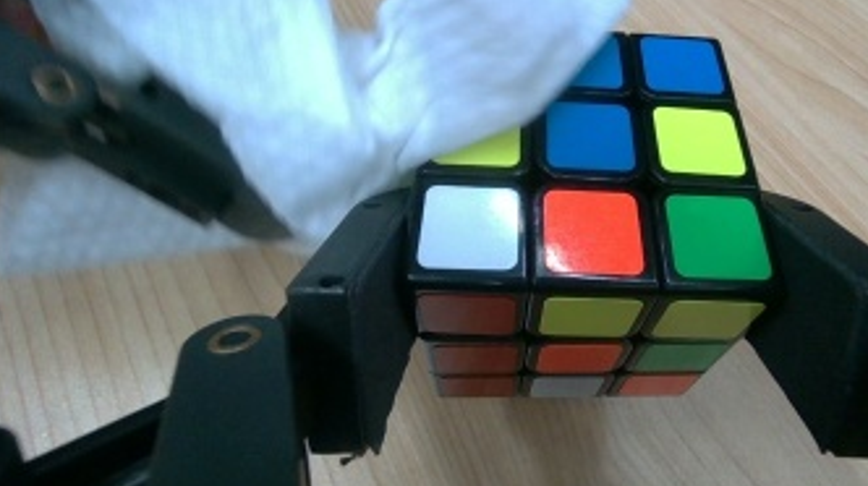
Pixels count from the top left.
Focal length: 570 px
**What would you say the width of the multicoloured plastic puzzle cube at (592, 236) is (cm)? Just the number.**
5.1

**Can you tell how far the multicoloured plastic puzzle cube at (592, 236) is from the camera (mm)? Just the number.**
77

